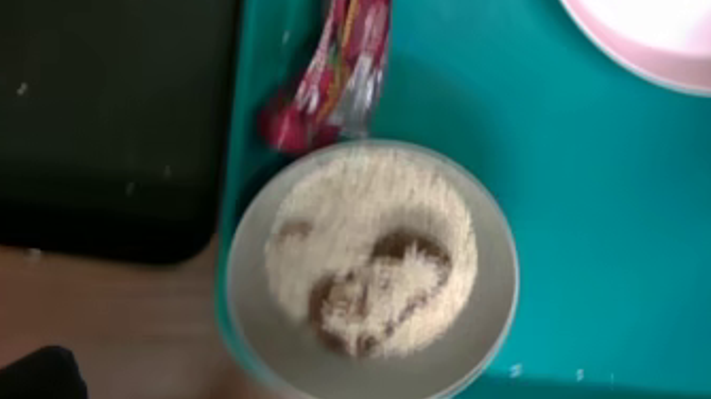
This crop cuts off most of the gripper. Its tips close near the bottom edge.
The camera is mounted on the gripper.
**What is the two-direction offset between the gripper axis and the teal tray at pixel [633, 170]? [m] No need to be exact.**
Right: 0.11 m; down: 0.09 m

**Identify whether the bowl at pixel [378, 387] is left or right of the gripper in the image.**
Left

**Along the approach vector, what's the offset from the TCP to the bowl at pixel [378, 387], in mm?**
About 156 mm

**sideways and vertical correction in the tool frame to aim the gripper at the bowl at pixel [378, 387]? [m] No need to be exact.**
Left: 0.02 m; down: 0.16 m

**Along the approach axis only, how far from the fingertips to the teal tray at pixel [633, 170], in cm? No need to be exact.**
About 22 cm

